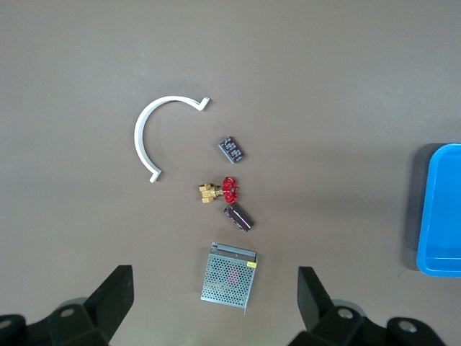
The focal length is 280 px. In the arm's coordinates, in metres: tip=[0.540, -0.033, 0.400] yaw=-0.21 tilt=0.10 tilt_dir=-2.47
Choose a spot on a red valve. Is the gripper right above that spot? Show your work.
Red valve: at (229, 184)
Going straight down, the gripper lands at: (240, 173)
Gap right in the picture ≈ -0.020 m
Gap up in the picture ≈ -0.016 m
Picture right, in the arm's axes = (cos(yaw), sin(yaw)) = (cos(-0.21), sin(-0.21)) = (0.978, -0.208)
Picture up, in the arm's axes = (-sin(yaw), cos(yaw)) = (0.208, 0.978)
Move = gap right × picture right + gap up × picture up = -0.020 × (0.978, -0.208) + (-0.016) × (0.208, 0.978) = (-0.023, -0.011) m
New position = tip + move = (0.540, -0.033) + (-0.023, -0.011) = (0.517, -0.044) m
Distance to move = √((-0.023)² + (-0.011)²) = 0.025 m
Lined up (within 0.02 m)? 0.025 ≥ 0.02, so no
